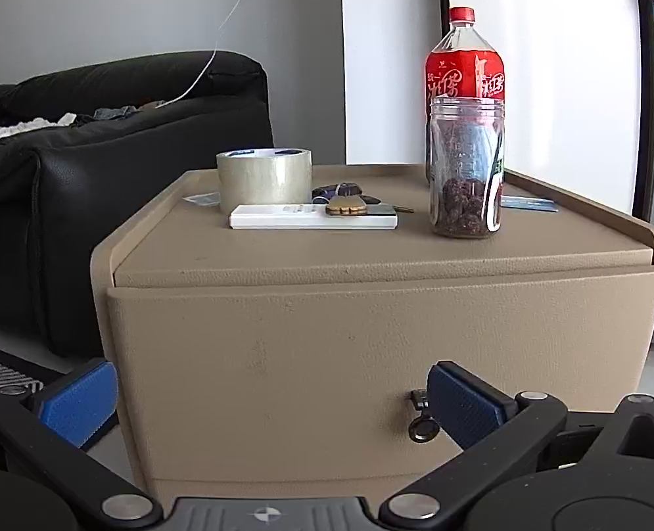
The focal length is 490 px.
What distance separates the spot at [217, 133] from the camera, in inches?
50.5 inches
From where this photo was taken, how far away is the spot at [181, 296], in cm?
29.5 centimetres
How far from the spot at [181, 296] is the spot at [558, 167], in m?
0.985 metres
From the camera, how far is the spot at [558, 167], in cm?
102.1 centimetres
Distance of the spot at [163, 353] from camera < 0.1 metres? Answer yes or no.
No
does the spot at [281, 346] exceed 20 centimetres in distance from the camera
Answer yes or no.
Yes
